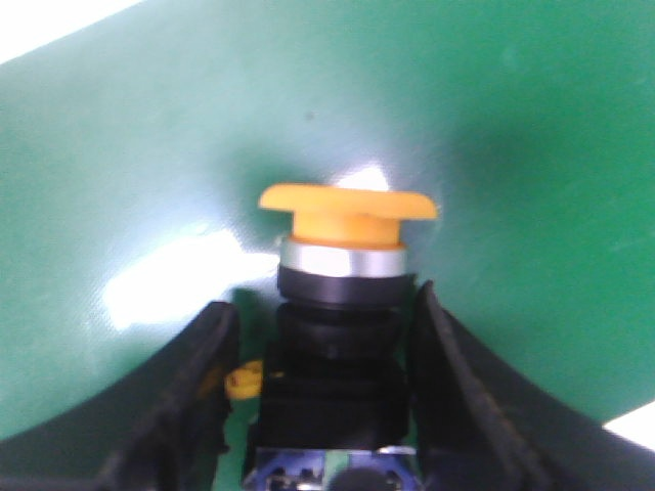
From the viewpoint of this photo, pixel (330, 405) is 10.3 centimeters away.
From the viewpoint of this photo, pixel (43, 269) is 13.4 centimeters away.
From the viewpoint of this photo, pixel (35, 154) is 13.3 centimeters away.
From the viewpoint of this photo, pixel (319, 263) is 10.9 centimeters away.
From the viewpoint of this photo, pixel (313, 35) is 13.5 centimeters away.
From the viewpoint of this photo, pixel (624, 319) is 13.8 centimeters away.
